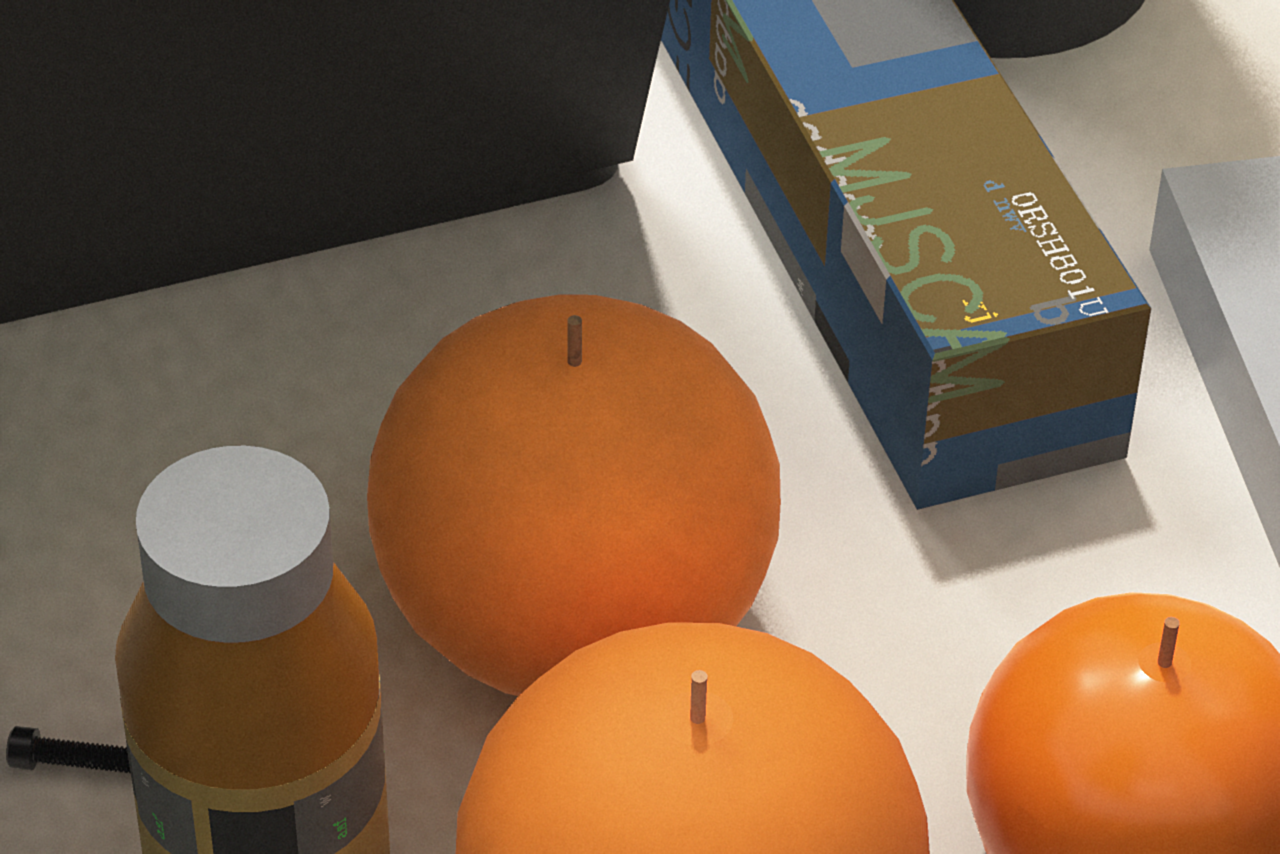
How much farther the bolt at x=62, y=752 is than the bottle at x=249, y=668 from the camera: 89 millimetres.
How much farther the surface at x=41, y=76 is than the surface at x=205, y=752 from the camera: 90 millimetres.
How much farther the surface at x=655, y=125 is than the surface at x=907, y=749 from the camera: 122 millimetres.
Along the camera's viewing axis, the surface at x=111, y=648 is 659 millimetres out.
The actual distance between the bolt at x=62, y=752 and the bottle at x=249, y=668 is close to 102 millimetres.
